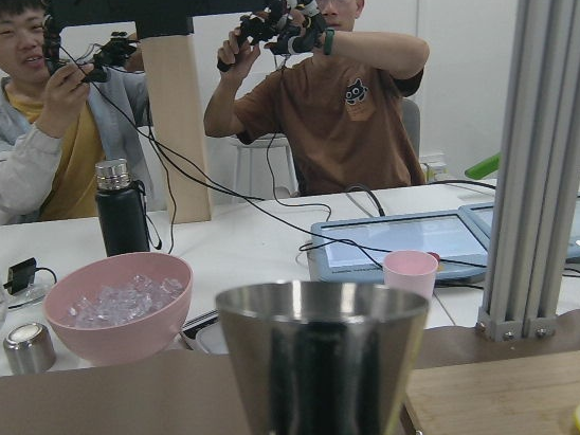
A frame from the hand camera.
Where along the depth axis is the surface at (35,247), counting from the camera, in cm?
102.4 centimetres

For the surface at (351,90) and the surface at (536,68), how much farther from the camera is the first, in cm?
100.8 centimetres

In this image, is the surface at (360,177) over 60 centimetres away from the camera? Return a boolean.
true

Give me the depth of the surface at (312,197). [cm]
119.0 centimetres

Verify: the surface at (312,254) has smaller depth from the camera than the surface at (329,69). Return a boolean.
true

